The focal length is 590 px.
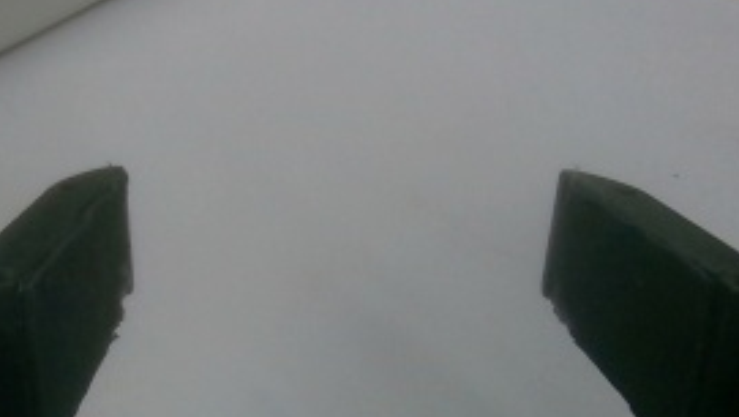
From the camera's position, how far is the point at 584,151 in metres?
0.270

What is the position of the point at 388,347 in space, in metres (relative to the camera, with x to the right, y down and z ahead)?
(0.006, 0.048, 0.215)

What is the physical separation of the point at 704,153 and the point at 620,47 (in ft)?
0.247

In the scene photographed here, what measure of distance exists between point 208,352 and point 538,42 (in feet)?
0.748

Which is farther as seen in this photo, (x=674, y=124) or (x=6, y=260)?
(x=674, y=124)

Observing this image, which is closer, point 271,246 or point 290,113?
point 271,246

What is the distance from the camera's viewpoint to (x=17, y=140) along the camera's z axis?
11.14 inches

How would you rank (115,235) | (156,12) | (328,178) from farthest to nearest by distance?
1. (156,12)
2. (328,178)
3. (115,235)

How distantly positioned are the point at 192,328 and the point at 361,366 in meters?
0.064

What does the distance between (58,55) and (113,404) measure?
226 millimetres

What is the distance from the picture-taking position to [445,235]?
0.244 meters

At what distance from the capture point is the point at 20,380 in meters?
0.063

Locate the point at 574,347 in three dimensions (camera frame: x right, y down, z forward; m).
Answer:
(0.067, 0.046, 0.214)

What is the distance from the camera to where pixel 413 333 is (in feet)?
0.715

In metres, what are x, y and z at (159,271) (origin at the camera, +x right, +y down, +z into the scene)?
(-0.085, 0.026, 0.234)

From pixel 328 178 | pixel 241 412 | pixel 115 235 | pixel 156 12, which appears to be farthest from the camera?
pixel 156 12

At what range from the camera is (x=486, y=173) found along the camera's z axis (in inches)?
10.37

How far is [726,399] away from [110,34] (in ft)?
1.165

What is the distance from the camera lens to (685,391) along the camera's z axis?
3.01 inches

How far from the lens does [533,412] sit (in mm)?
200

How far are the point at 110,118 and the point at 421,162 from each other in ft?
0.527

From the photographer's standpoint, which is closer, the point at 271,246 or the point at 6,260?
the point at 6,260

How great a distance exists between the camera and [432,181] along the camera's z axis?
0.857 feet
